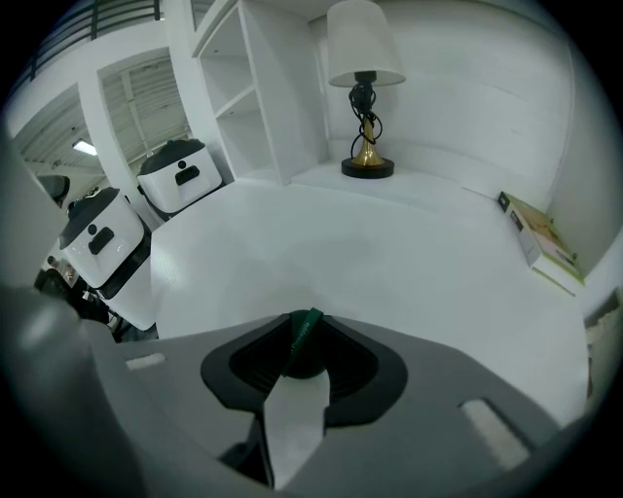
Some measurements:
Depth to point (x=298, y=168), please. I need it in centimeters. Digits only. 38.4
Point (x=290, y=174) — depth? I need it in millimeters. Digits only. 370
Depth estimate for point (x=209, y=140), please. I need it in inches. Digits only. 37.0
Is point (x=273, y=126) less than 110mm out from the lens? no
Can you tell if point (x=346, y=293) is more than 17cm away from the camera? no
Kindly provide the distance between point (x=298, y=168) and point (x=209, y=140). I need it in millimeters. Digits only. 1179
